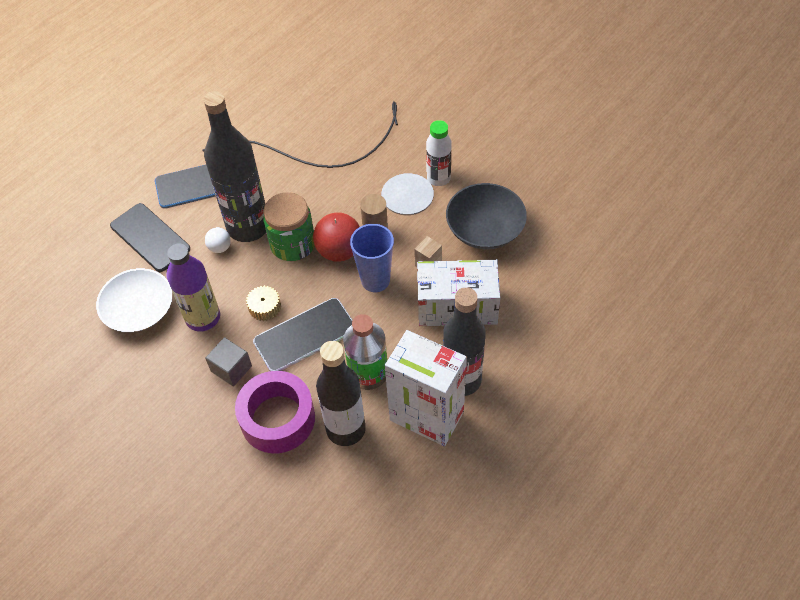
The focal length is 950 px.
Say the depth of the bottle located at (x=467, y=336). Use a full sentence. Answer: The distance from the camera to the bottle located at (x=467, y=336) is 1.32 m.
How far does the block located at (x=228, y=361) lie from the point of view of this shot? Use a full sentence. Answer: From the lens, the block located at (x=228, y=361) is about 1.44 m away.
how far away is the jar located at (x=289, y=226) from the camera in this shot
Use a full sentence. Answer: The jar located at (x=289, y=226) appears at a camera distance of 1.52 m.
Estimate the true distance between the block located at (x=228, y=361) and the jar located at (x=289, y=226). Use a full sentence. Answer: The block located at (x=228, y=361) and the jar located at (x=289, y=226) sit about 0.24 m from each other.
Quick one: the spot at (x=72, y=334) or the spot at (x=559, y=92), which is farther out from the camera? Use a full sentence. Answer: Comparing how far the spot at (x=559, y=92) and the spot at (x=72, y=334) are from the camera, the farther is the spot at (x=559, y=92).
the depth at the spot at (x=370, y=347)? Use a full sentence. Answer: Seen from the camera, the spot at (x=370, y=347) lies at a depth of 1.37 m.
